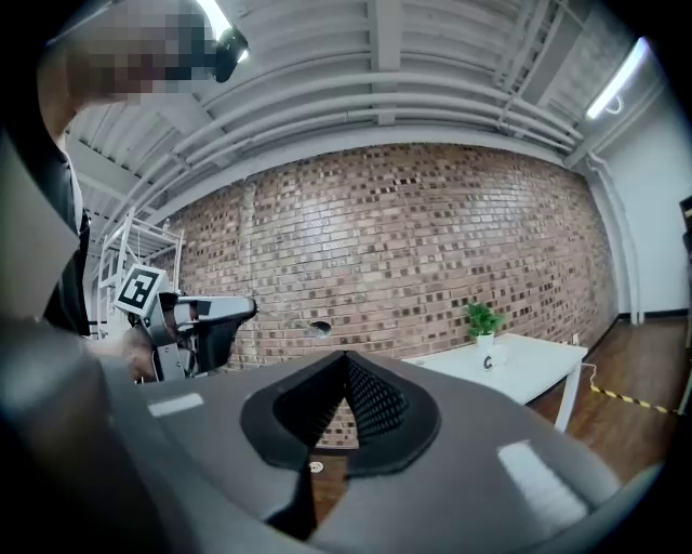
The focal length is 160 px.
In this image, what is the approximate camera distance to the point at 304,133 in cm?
133.7

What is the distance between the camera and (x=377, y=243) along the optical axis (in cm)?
102.4

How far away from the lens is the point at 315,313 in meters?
0.999

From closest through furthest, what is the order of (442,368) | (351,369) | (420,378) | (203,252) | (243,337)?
(420,378) → (351,369) → (442,368) → (243,337) → (203,252)

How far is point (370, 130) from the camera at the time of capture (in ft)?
3.912

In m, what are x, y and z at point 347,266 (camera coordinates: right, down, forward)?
(0.005, -0.036, 1.023)

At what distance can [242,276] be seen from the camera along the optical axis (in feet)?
3.603

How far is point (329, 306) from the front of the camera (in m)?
0.996

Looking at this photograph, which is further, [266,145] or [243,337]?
[266,145]

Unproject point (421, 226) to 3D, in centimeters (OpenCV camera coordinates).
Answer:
(49.1, -30.3, 101.1)

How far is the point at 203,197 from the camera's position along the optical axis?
4.299ft

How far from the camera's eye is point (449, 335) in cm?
88.6

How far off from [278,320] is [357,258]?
660 millimetres

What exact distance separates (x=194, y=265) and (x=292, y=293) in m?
1.072

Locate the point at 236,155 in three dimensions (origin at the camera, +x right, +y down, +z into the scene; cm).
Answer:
(-118.8, -126.2, 134.8)

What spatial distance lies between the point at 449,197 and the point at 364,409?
4.427 feet

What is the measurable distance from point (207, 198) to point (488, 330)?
8.335 feet

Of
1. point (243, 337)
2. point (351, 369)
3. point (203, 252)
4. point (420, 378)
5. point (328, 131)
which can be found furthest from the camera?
point (328, 131)

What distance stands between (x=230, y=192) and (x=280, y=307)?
1197 millimetres

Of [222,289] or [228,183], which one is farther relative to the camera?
[228,183]

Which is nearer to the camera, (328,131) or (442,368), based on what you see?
(442,368)

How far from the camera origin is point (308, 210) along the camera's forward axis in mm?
1119

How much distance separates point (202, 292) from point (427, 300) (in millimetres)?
1723
